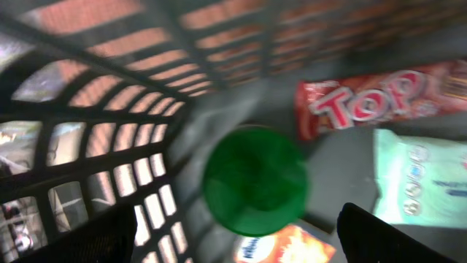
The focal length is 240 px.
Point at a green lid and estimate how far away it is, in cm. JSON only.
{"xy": [255, 185], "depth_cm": 13.7}
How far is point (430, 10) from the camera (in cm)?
15.3
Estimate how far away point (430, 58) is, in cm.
19.8
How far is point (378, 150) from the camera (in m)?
0.199
